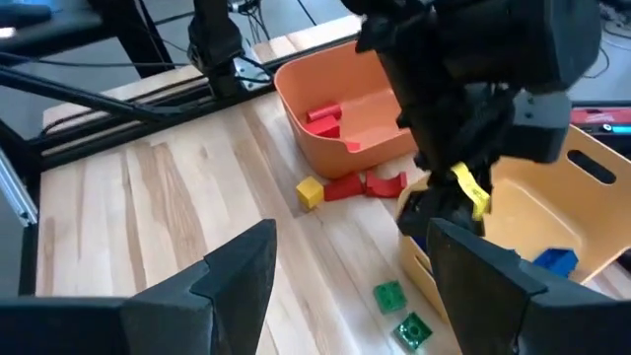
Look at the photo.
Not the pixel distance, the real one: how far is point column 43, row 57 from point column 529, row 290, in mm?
1060 millimetres
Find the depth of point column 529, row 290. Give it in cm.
6.1 centimetres
